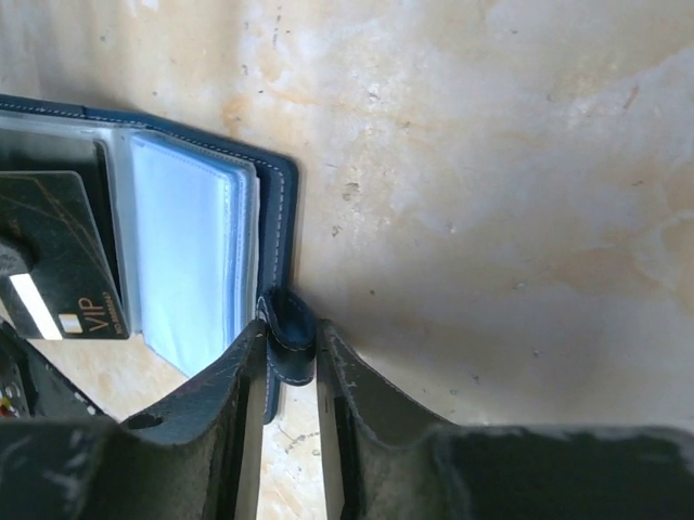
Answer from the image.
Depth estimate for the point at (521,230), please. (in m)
Close to 0.107 metres.
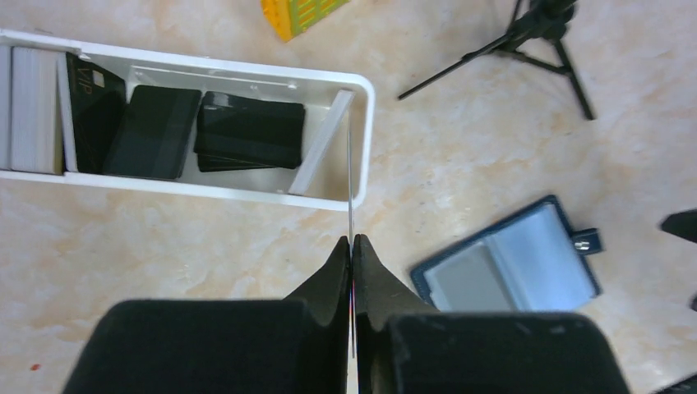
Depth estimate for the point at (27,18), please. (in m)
Close to 0.292 metres.
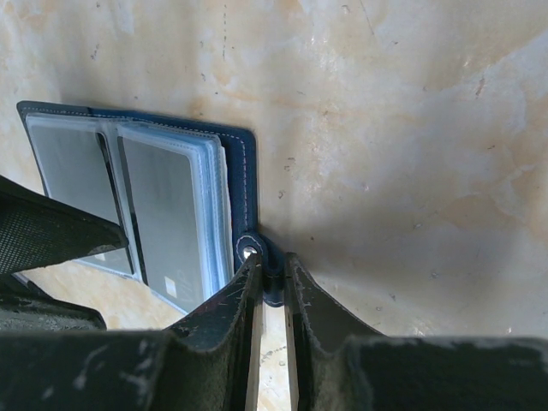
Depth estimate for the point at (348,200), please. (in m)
Close to 0.126 metres.
